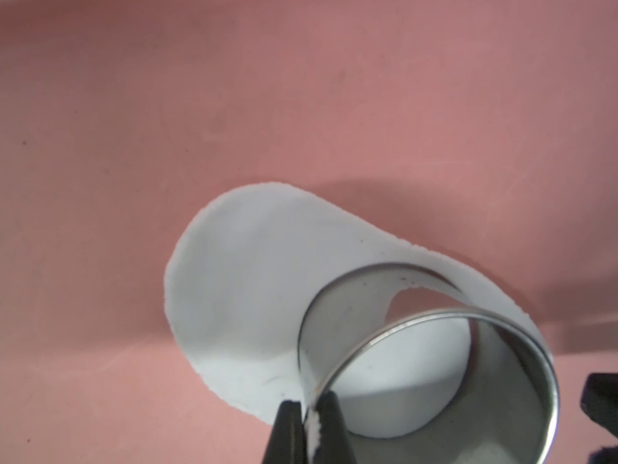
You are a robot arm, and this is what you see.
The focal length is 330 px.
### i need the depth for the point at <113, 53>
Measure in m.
0.082 m.

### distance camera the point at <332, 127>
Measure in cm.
9.8 cm.

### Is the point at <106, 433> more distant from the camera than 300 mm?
No.

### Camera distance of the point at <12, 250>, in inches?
3.6 in.

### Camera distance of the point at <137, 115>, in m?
0.087 m.

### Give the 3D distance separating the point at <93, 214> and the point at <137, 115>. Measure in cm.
3.0 cm.

